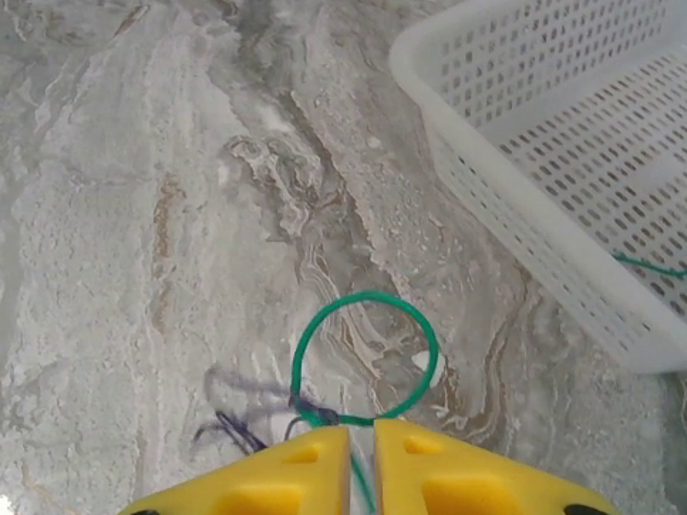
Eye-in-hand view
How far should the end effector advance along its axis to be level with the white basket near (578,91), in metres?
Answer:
0.39 m.
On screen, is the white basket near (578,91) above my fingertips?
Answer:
Yes.
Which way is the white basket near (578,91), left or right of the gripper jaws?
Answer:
Right.
